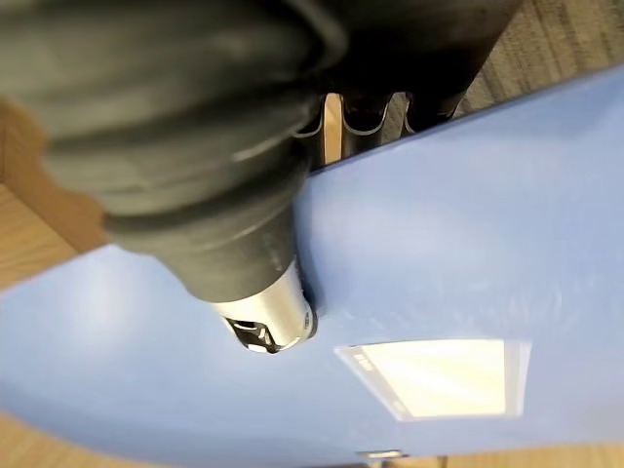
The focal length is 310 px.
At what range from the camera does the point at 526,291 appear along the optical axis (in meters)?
0.095

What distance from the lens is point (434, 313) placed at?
10.4 cm

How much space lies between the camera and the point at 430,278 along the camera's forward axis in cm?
9.4

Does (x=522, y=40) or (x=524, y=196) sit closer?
(x=524, y=196)

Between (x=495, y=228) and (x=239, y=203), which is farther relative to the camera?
(x=495, y=228)

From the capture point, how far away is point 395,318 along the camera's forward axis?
10.8 cm

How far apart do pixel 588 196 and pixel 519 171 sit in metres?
0.020

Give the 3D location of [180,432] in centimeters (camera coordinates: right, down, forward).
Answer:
(-6.0, 9.6, 16.1)

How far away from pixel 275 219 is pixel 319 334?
65mm

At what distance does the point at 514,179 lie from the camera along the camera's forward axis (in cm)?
8.3

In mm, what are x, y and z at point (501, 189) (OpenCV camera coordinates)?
(56, -16, 83)

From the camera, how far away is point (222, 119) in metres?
0.050

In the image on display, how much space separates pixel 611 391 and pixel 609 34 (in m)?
0.571

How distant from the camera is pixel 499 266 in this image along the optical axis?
3.58 inches

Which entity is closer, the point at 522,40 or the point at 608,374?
the point at 608,374

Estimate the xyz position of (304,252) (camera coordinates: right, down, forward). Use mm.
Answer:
(3, 1, 92)

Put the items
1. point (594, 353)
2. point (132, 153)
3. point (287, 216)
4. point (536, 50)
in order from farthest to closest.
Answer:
point (536, 50), point (594, 353), point (287, 216), point (132, 153)

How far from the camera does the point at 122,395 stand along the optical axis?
0.134m

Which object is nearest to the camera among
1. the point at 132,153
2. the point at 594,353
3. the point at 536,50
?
the point at 132,153

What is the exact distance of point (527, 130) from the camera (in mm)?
77

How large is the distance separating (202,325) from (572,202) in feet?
0.380

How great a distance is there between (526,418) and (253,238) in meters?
0.184

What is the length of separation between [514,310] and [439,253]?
38 millimetres
